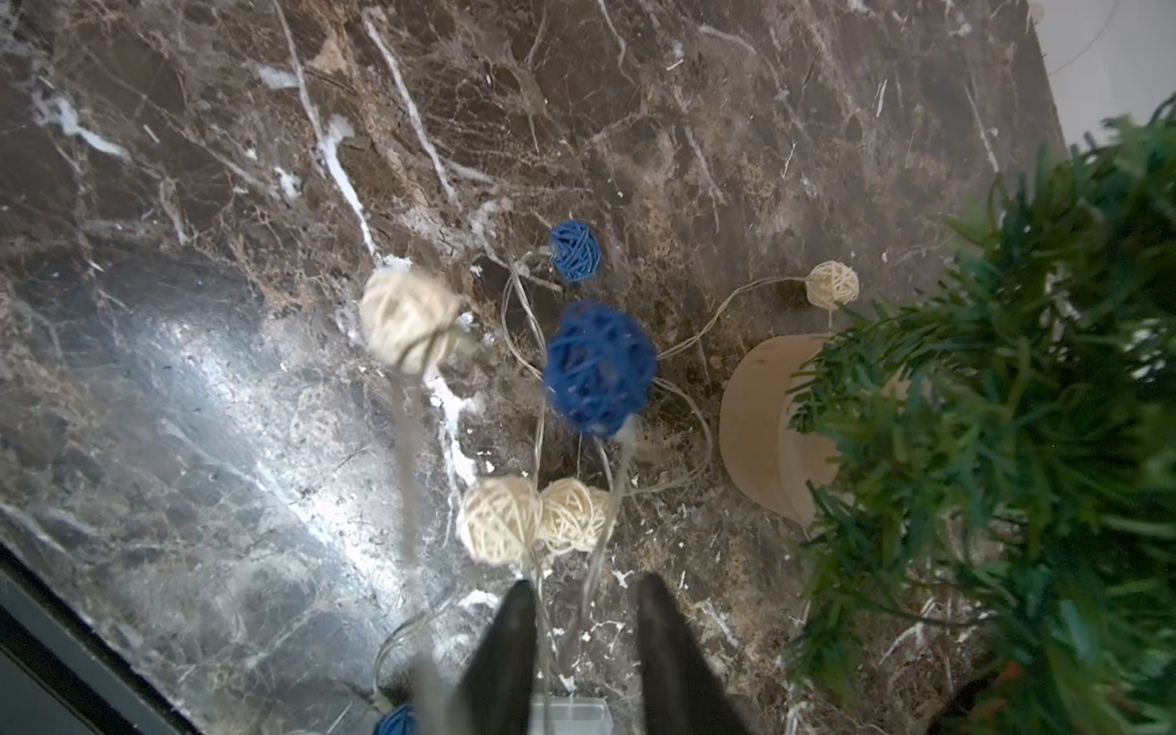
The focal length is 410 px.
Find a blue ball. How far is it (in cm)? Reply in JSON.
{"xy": [573, 243], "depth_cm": 22.3}
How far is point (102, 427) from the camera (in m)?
0.166
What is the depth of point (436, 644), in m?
0.082
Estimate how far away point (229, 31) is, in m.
0.173
